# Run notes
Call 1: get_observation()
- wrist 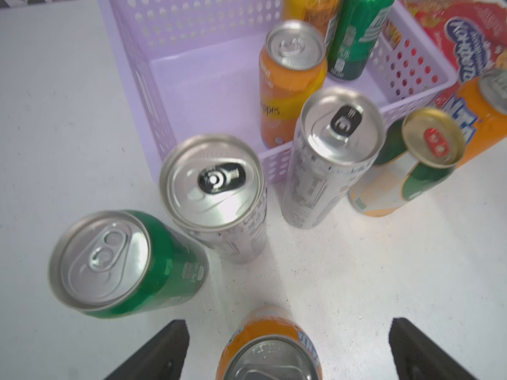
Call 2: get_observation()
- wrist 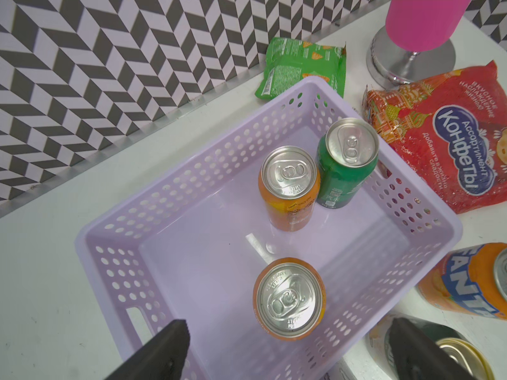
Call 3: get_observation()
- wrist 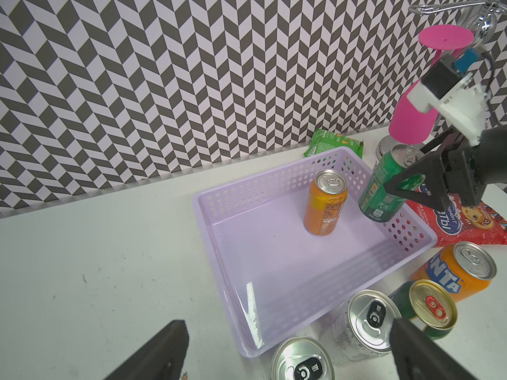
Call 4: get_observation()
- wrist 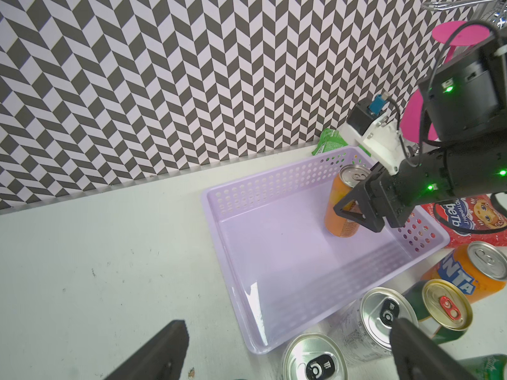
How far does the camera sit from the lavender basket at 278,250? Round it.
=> That's 15 inches.
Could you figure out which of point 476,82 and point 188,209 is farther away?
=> Point 188,209 is further.
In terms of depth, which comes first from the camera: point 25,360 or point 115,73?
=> The nearer one is point 25,360.
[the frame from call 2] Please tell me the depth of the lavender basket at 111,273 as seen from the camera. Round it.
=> It's about 10 inches away.
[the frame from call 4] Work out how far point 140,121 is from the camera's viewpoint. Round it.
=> It's 18 inches away.
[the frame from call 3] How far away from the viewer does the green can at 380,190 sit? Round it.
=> 13 inches, roughly.
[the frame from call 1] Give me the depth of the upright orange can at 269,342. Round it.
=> That's 4 inches.
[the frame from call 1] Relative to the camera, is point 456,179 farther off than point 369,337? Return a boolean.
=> true
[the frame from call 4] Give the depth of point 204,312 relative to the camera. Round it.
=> Roughly 13 inches.
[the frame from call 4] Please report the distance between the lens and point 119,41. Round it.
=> Depth: 15 inches.
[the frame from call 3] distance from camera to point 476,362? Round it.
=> About 10 inches from the camera.
